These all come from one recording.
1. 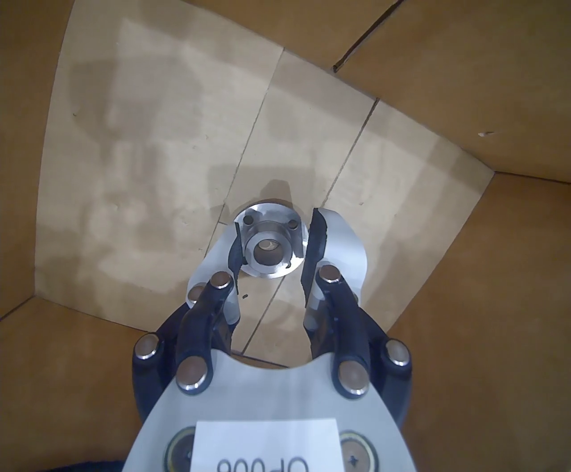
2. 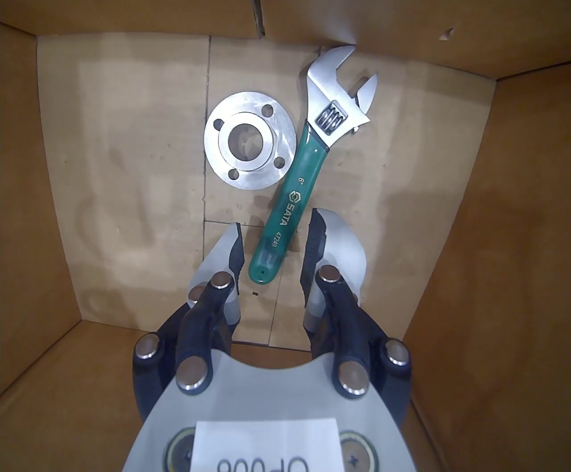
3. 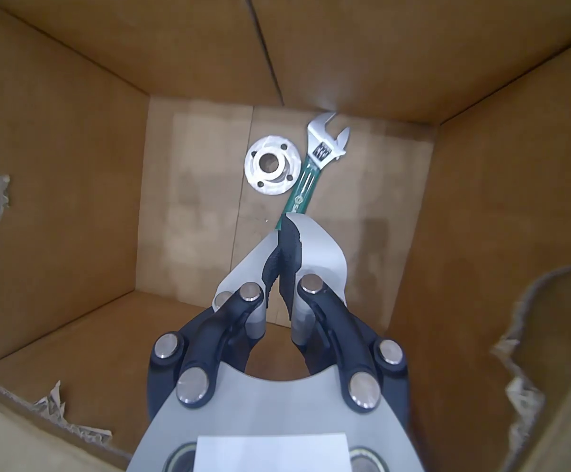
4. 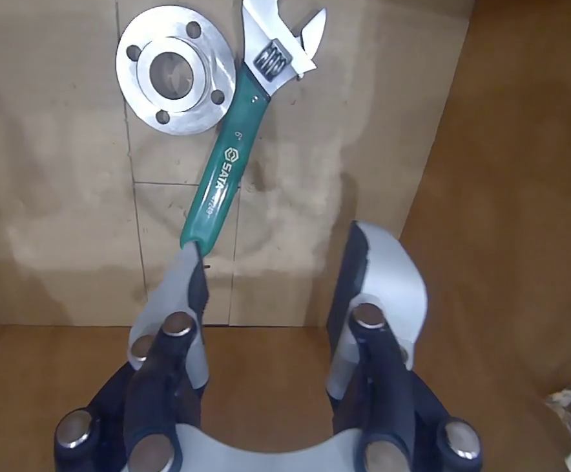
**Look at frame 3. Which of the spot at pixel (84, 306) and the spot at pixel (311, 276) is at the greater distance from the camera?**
spot at pixel (84, 306)

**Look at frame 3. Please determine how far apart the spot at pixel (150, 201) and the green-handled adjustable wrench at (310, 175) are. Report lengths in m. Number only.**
0.179

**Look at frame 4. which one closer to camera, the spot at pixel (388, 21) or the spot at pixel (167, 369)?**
spot at pixel (167, 369)

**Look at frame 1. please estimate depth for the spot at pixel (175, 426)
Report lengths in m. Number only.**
0.047

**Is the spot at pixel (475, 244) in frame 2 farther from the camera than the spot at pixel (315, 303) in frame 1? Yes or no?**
Yes

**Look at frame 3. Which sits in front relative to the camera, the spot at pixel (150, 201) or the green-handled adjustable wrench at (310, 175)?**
green-handled adjustable wrench at (310, 175)

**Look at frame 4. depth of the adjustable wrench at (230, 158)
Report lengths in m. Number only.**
0.165

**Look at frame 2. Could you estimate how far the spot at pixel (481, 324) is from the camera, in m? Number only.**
0.106

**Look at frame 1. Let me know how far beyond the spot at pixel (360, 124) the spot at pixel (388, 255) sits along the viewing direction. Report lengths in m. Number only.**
0.032

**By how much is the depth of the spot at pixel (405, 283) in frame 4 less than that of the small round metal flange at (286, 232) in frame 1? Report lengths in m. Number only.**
0.030

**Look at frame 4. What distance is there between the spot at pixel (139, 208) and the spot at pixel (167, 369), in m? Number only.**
0.133

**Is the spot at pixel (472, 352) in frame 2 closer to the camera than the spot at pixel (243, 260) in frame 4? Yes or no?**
Yes

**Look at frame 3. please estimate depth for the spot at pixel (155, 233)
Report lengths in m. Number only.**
0.251

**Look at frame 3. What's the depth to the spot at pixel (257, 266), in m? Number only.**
0.100

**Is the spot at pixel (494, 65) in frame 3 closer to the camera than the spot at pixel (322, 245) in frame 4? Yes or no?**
Yes

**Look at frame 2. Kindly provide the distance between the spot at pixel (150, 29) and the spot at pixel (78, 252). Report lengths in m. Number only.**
0.163

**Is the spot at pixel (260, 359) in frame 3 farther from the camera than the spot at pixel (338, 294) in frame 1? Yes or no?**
Yes

